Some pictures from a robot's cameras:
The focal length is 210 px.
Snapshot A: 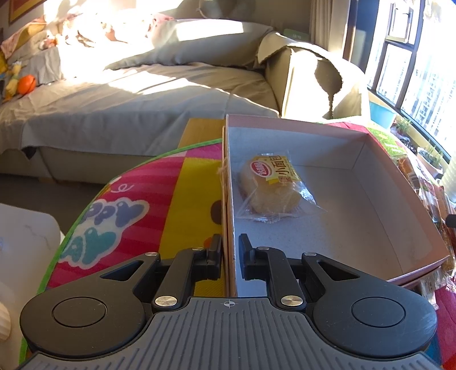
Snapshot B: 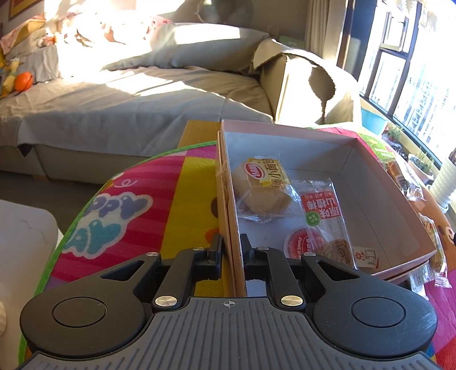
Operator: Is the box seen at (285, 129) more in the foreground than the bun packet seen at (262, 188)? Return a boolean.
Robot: false
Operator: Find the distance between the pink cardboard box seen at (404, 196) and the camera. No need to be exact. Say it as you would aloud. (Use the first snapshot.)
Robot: sixteen centimetres
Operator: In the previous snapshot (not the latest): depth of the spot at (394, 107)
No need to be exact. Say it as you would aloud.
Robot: two hundred eight centimetres
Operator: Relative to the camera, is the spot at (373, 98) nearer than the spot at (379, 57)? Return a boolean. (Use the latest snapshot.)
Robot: false
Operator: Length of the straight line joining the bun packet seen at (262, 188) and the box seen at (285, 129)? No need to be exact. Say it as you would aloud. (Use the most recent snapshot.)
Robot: nine centimetres
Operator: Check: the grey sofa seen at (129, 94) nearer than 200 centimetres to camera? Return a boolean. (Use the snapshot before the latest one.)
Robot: true
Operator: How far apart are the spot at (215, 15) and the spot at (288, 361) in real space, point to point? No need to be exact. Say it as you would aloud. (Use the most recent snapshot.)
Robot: one hundred thirty-nine centimetres
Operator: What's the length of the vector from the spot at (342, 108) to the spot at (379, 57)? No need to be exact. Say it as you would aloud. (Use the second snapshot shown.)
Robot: three hundred five centimetres
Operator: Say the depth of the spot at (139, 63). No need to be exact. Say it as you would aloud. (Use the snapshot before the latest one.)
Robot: one hundred centimetres
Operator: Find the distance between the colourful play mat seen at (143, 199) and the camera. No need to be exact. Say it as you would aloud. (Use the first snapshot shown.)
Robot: twenty-one centimetres
